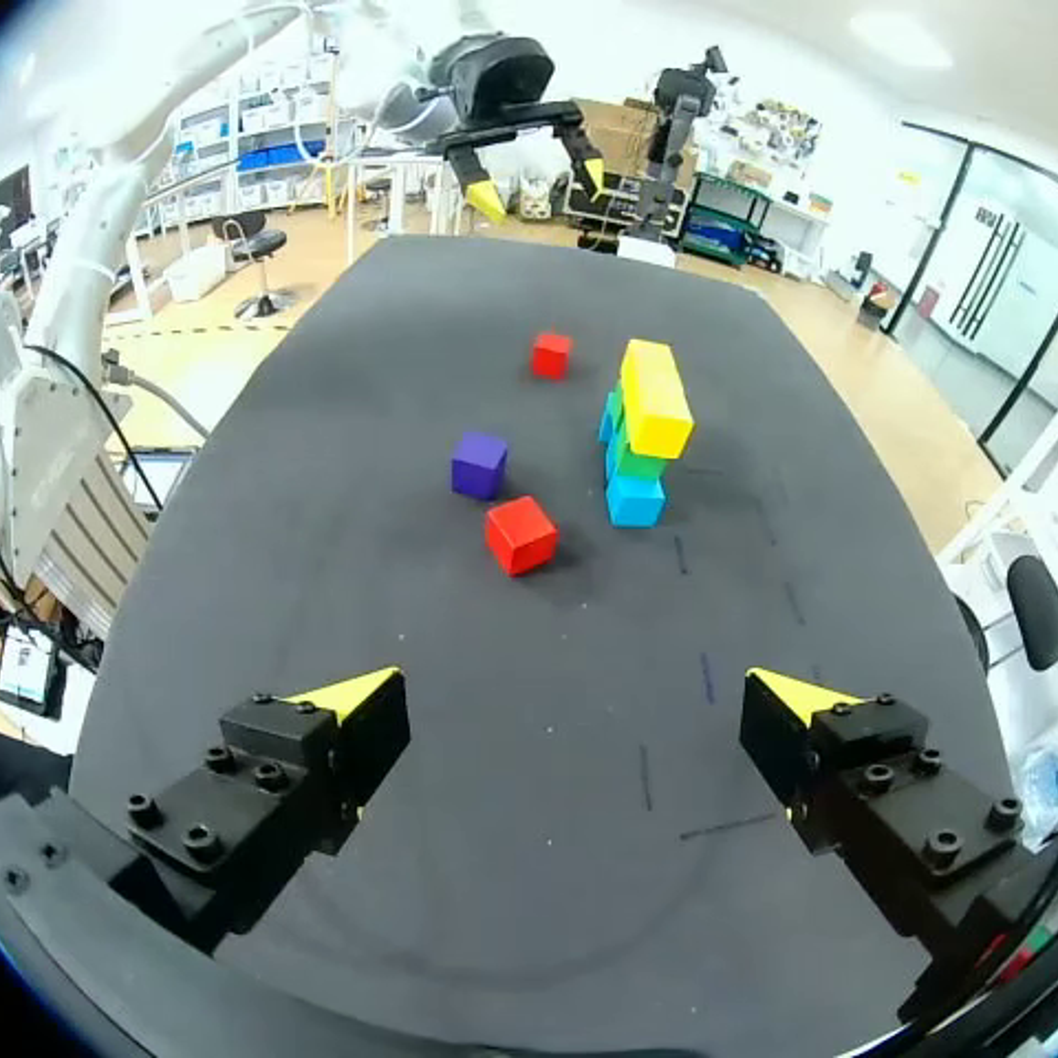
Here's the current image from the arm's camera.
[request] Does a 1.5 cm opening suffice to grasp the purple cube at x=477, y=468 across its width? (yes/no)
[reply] no
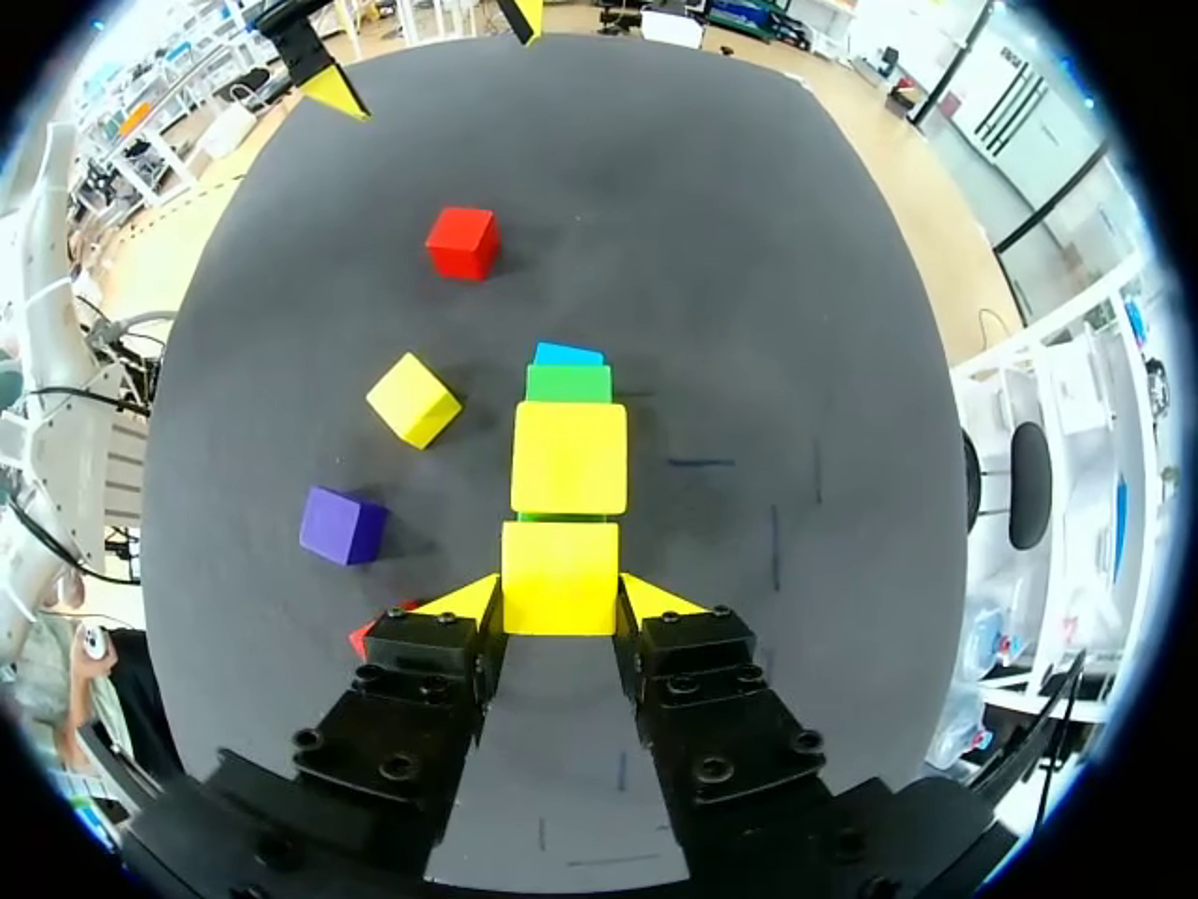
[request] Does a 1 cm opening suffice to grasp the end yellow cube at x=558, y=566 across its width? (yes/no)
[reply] no
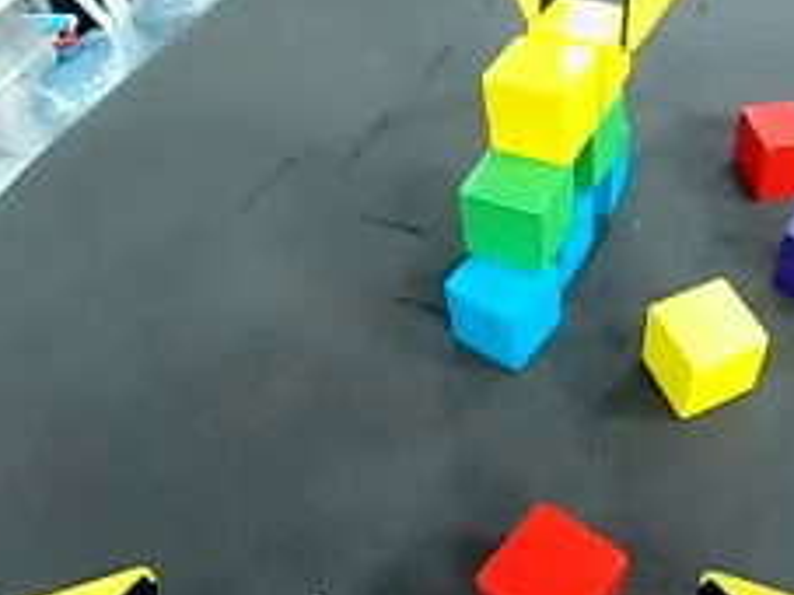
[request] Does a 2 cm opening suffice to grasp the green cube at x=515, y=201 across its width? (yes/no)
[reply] no
